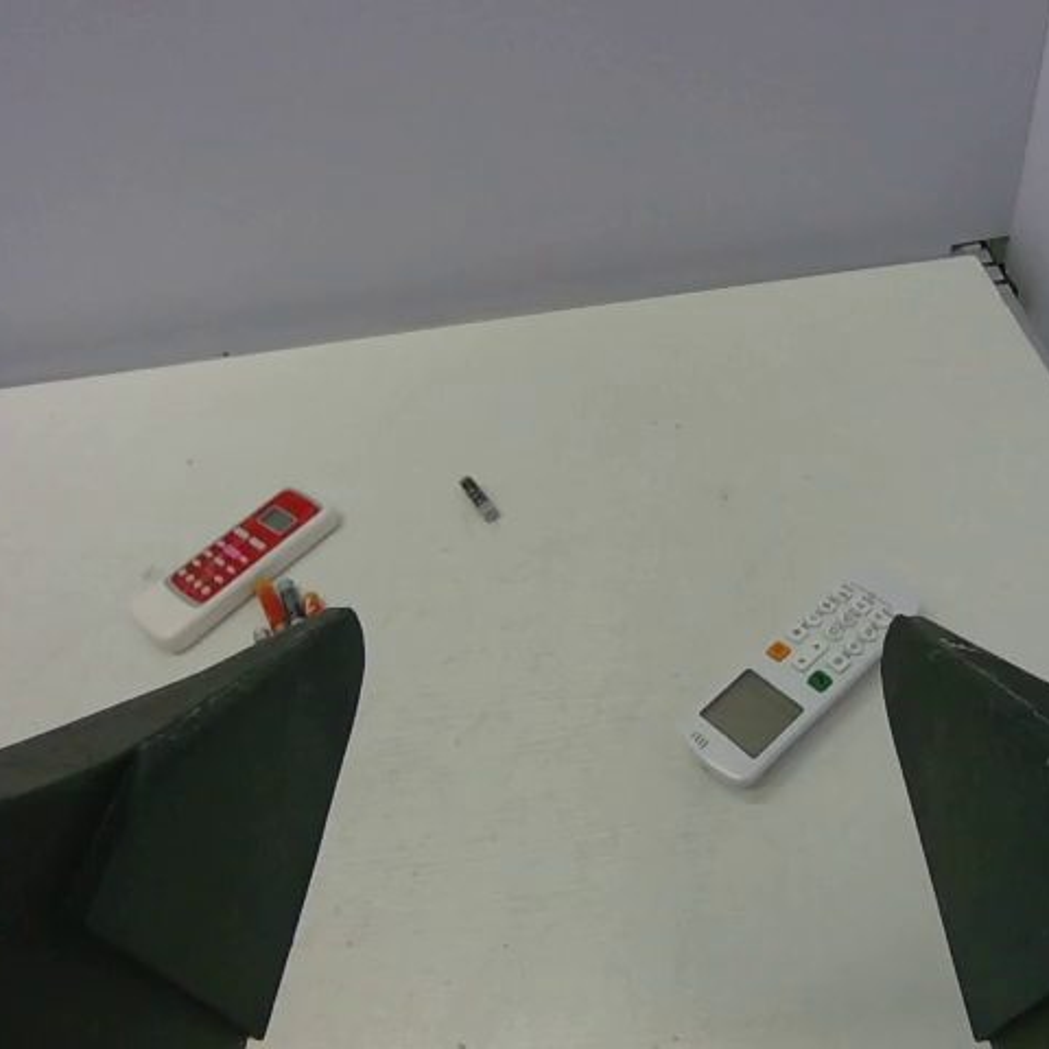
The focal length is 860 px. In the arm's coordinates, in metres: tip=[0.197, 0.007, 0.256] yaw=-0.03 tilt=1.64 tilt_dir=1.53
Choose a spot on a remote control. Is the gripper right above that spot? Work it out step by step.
Remote control: pixel (827, 650)
Spot straight below the gripper: (730, 1035)
Gap right in the picture ≈ 0.062 m
Gap up in the picture ≈ 0.166 m
Picture right, in the arm's axes = (cos(yaw), sin(yaw)) = (cos(-0.03), sin(-0.03)) = (1.000, -0.030)
Picture up, in the arm's axes = (-sin(yaw), cos(yaw)) = (0.030, 1.000)
Move = gap right * picture right + gap up * picture up = 0.062 * (1.000, -0.030) + 0.166 * (0.030, 1.000) = (0.067, 0.164) m
Target = tip + move = (0.197, 0.007) + (0.067, 0.164) = (0.264, 0.171) m
Distance to move = sqrt(0.067^2 + 0.164^2) = 0.177 m
Lined up (within 0.02 m)? 0.177 >= 0.02, so no
